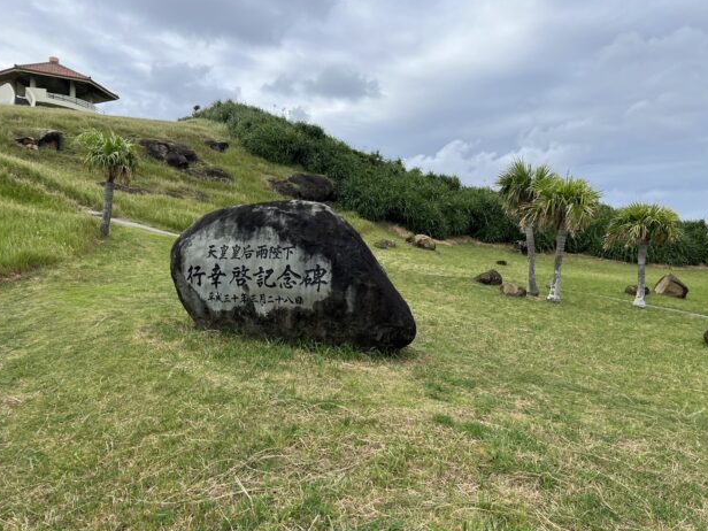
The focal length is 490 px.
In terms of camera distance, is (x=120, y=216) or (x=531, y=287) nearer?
(x=531, y=287)

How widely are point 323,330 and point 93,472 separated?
4.06m

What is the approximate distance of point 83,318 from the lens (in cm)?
950

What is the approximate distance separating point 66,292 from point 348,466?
10544mm

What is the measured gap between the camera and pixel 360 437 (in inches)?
186

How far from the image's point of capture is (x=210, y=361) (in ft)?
22.8

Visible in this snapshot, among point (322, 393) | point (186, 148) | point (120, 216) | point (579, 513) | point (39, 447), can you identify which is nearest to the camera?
point (579, 513)

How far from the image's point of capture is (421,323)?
469 inches

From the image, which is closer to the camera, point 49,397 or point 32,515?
point 32,515

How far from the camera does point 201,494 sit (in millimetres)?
3881

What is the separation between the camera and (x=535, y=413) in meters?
6.14

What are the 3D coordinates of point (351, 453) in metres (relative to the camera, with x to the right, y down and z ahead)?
(-0.03, 1.72, 4.45)

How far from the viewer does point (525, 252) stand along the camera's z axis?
3496 cm

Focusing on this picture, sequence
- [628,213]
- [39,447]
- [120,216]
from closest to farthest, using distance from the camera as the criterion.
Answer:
1. [39,447]
2. [628,213]
3. [120,216]

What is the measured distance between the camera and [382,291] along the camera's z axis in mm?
7765

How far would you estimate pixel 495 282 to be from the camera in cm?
1961

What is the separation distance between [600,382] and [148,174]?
2967 cm

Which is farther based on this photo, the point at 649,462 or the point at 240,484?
the point at 649,462

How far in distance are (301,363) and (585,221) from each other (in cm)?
1313

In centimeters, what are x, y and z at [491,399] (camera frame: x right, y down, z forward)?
(183, 178, 648)

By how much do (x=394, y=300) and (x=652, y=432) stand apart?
3.86 m

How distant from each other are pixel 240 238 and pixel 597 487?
623cm

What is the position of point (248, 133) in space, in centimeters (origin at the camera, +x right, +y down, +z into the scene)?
(-954, -1194, 4393)
